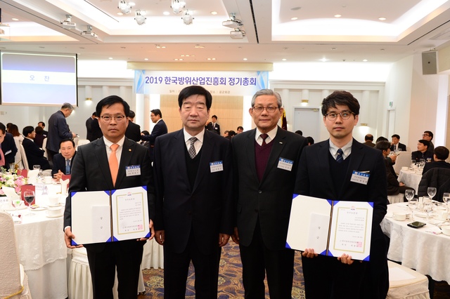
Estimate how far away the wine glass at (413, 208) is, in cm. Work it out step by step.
Edges: (413, 197), (410, 219)
Actual size ≈ 17.0 cm
Size in the image = sqrt((413 - 410)^2 + (219 - 197)^2) = 22 px
Focal length ≈ 390 px
Distance = focal length * actual size / size in the image = 390 * 17.0 / 22 = 301.4 cm
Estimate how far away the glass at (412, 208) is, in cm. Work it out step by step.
Edges: (411, 198), (413, 219)
Actual size ≈ 16.7 cm
Size in the image = sqrt((413 - 411)^2 + (219 - 198)^2) = 21 px
Distance = focal length * actual size / size in the image = 390 * 16.7 / 21 = 310.1 cm
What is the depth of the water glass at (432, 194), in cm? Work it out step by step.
Edges: (431, 186), (431, 200)
Actual size ≈ 12.0 cm
Size in the image = 200 - 186 = 14 px
Distance = focal length * actual size / size in the image = 390 * 12.0 / 14 = 334.3 cm
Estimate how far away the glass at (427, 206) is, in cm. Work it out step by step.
Edges: (425, 196), (427, 220)
Actual size ≈ 20.1 cm
Size in the image = sqrt((427 - 425)^2 + (220 - 196)^2) = 24 px
Distance = focal length * actual size / size in the image = 390 * 20.1 / 24 = 326.6 cm
